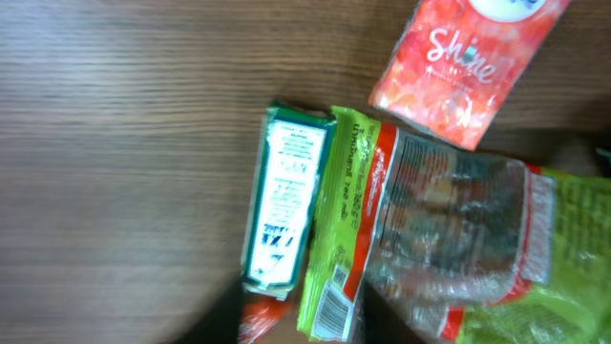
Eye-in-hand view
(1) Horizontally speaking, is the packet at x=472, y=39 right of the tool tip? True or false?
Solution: True
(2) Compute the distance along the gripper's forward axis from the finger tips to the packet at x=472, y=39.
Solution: Around 64 millimetres
